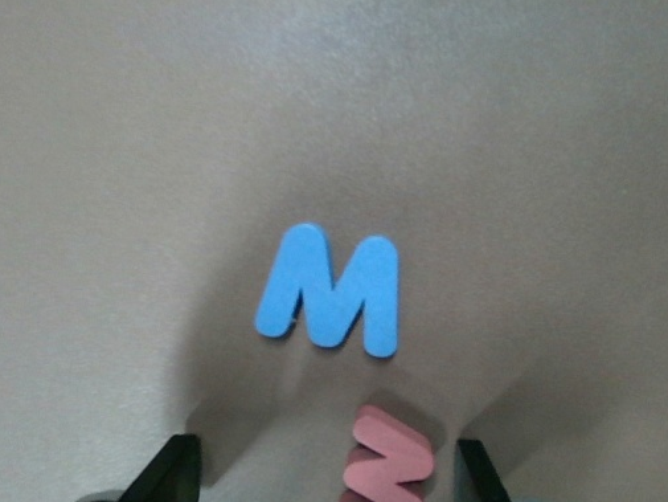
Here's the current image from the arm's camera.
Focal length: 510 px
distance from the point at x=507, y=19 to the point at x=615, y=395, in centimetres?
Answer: roughly 10.5 cm
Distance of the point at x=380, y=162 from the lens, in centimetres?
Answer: Depth: 13.7 cm.
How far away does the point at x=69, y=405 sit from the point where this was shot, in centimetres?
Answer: 15.1 cm.
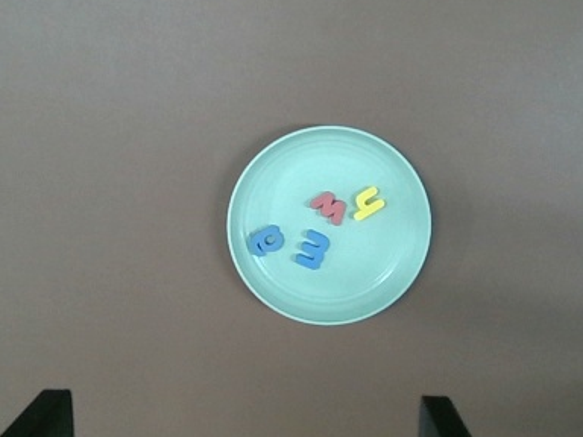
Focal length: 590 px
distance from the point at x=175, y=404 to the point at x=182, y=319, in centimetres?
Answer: roughly 9.8 cm
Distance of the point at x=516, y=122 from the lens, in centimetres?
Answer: Depth: 58.2 cm.
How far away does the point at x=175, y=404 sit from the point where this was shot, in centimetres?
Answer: 64.4 cm.
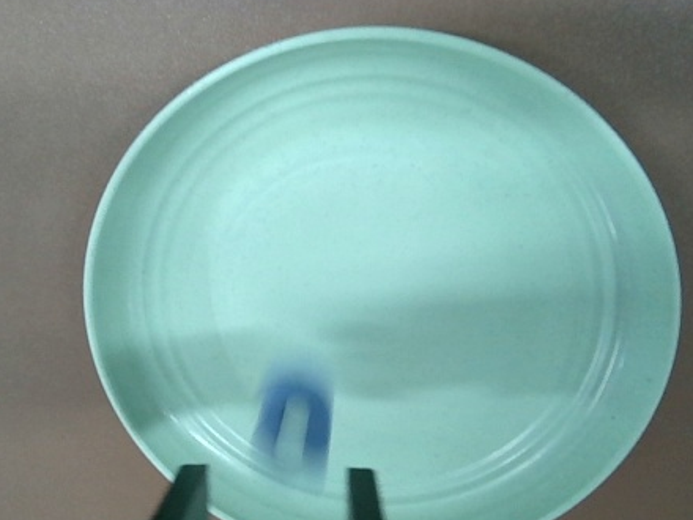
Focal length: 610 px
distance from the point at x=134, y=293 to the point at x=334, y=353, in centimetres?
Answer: roughly 7.9 cm
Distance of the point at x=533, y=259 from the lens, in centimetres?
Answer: Depth: 21.3 cm.
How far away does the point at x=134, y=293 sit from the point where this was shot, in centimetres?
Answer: 22.2 cm.
